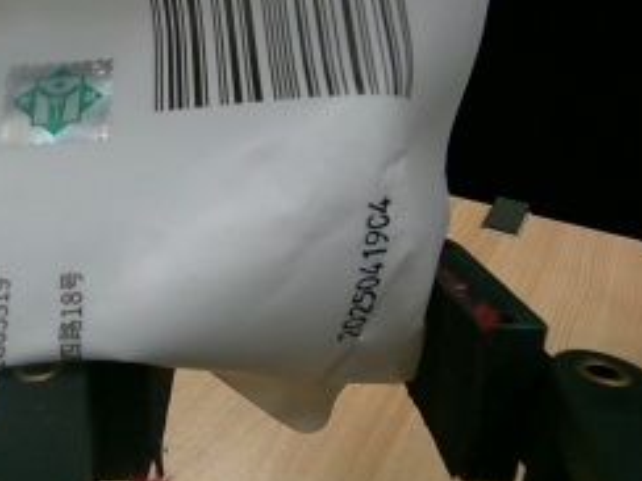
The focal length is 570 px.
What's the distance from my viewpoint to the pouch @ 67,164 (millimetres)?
It's roughly 57mm from the lens.
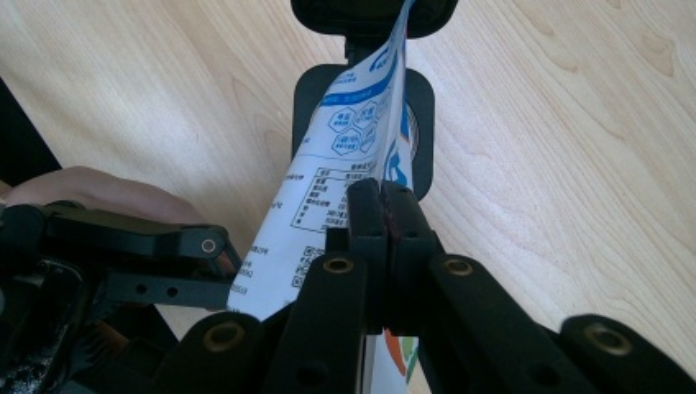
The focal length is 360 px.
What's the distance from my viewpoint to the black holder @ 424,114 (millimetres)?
It's roughly 185mm from the lens.
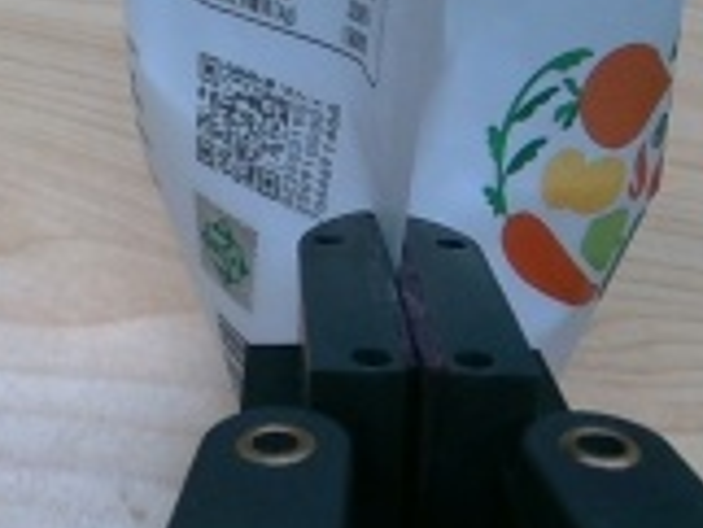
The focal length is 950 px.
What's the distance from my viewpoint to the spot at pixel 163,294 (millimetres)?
It's roughly 186mm from the lens.
